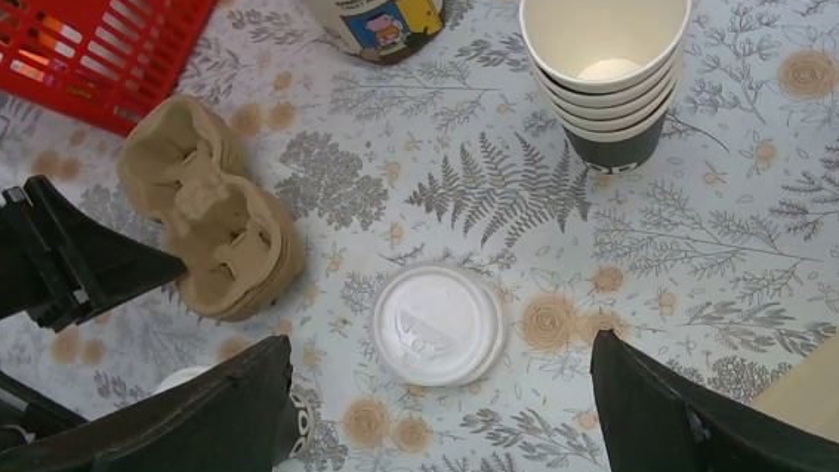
- To slide the white lid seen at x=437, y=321 until it touches the top cup, which way, left or right, must the white lid be pushed as seen in the image?
Options: right | left
- right
- To move the white lid onto the spot of the top cup by the shortest path, which way does it go in the image, right or left?
Options: right | left
- right
- If the photo is cropped starting at the lower edge, would the white lid be removed before the top cup?
Options: no | yes
- yes
